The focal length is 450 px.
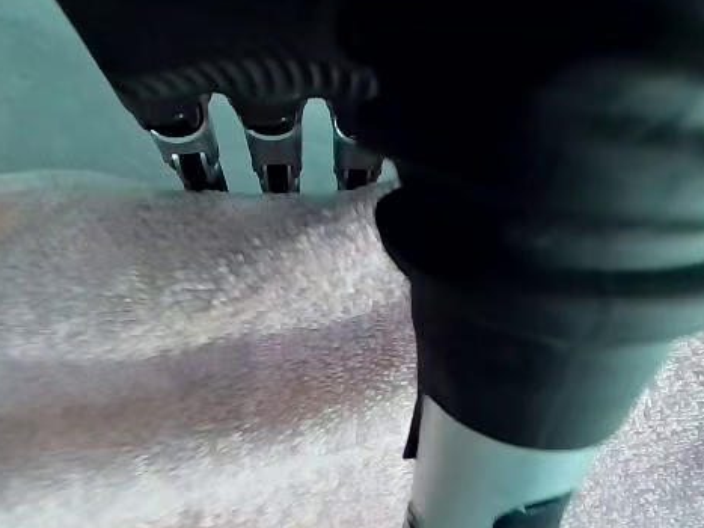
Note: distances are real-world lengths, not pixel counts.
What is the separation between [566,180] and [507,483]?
0.05 metres

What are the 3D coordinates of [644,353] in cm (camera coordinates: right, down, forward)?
(4.0, 1.2, 6.2)

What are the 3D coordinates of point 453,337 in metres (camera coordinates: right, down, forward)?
(0.014, 0.010, 0.063)

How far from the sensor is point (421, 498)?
0.08m

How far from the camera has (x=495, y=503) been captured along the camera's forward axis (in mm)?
72

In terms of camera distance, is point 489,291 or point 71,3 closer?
point 489,291

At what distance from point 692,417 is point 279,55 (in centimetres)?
15.3

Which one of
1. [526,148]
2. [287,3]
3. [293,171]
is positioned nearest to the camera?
[526,148]

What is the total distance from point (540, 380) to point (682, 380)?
0.11 meters

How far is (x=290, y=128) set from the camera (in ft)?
0.41

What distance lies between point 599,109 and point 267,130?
9.1 centimetres

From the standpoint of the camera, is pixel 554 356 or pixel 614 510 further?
pixel 614 510

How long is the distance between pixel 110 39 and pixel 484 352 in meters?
0.08

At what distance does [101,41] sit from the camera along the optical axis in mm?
83

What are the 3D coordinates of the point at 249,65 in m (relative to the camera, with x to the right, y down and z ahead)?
(-0.019, -0.036, 0.084)

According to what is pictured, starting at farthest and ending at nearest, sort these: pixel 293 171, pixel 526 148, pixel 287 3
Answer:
pixel 293 171, pixel 287 3, pixel 526 148

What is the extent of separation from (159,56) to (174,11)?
0.034ft

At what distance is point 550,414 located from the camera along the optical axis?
0.205ft

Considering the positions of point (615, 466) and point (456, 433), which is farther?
point (615, 466)

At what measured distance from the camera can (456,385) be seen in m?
0.07

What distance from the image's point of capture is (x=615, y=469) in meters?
0.14

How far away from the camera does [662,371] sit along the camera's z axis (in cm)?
13.7

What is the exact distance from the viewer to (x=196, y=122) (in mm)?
119
